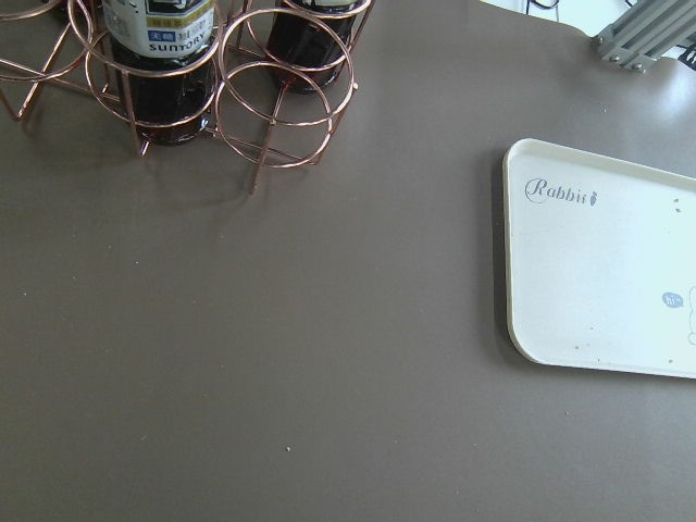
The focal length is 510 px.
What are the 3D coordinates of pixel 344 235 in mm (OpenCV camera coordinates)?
(-4, -24, 428)

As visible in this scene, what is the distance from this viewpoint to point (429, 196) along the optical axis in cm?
46.3

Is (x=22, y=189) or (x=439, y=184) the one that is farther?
(x=439, y=184)

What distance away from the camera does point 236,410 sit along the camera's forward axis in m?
0.37

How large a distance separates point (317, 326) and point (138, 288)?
5.33 inches

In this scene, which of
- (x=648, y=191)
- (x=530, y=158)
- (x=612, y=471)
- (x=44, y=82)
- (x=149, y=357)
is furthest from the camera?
(x=648, y=191)

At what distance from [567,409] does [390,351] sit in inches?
6.81

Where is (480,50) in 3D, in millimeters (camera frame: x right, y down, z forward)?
(137, -223, 528)

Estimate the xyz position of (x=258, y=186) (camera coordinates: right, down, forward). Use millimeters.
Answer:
(-74, -64, 416)

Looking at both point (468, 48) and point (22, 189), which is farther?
point (468, 48)

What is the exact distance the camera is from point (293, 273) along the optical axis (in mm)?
406

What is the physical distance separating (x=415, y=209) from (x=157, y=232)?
219 mm

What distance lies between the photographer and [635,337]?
1.608 ft

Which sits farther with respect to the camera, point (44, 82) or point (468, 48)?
point (468, 48)

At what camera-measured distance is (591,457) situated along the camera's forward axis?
1.454 feet

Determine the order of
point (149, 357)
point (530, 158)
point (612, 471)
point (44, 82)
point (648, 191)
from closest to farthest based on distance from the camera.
point (149, 357) → point (44, 82) → point (612, 471) → point (530, 158) → point (648, 191)

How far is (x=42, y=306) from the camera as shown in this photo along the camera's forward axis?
0.35 metres

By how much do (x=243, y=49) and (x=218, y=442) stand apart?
0.32 meters

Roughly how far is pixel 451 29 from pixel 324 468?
43.9cm

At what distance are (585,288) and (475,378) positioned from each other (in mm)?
153

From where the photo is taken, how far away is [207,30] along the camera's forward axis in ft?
0.99

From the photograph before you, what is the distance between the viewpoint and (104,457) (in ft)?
1.10

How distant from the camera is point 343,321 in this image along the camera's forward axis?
40.8cm
